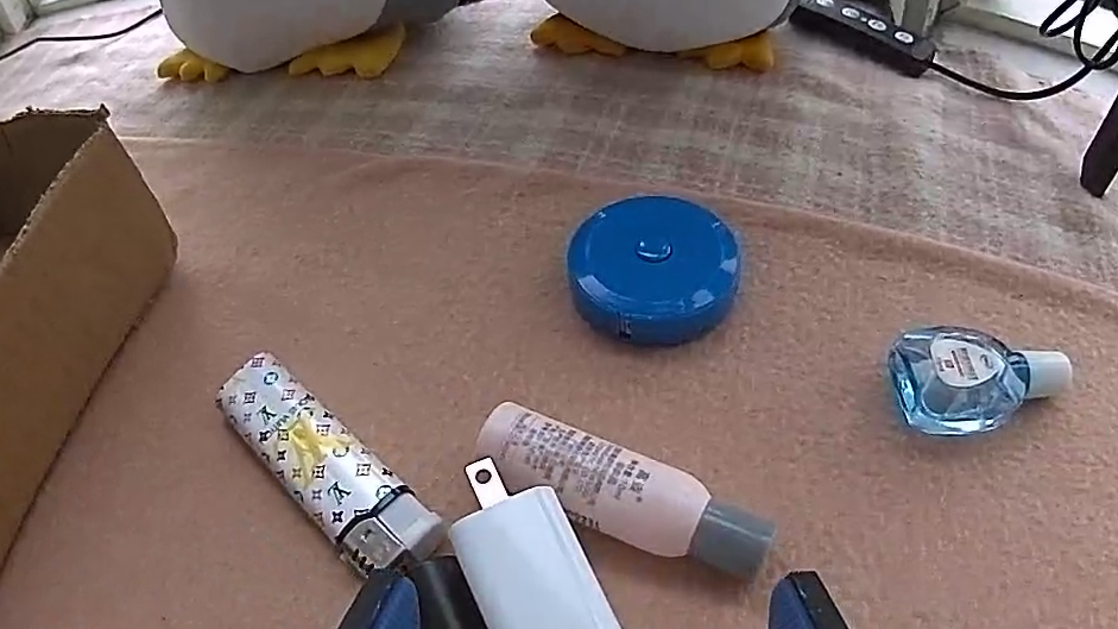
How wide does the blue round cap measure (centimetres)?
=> around 4.8 cm
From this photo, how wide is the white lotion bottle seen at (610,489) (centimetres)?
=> around 1.9 cm
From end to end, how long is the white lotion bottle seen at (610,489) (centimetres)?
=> around 7.0 cm
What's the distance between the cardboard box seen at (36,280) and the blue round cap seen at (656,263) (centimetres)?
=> around 18.5 cm
